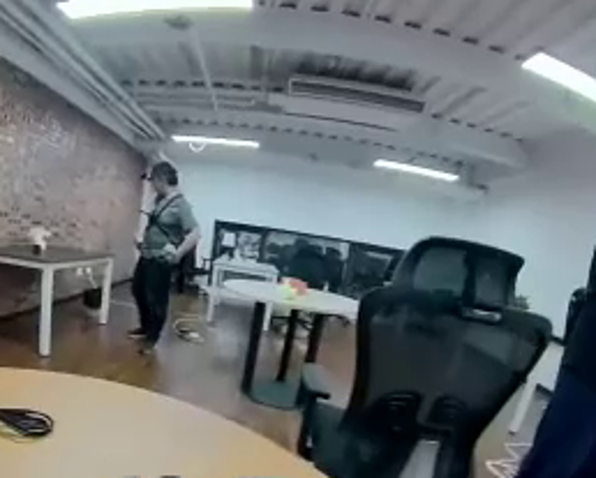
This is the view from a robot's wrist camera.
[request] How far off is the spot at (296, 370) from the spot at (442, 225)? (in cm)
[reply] Looks like 378.3 cm.
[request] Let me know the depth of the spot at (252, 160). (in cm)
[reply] The depth is 527.8 cm.
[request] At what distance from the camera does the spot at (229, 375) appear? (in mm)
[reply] 2629 mm or so.
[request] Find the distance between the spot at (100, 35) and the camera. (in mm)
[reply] About 2685 mm.
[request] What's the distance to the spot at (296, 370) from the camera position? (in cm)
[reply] Close to 303.8 cm.
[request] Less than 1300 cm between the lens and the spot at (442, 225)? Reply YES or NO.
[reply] YES
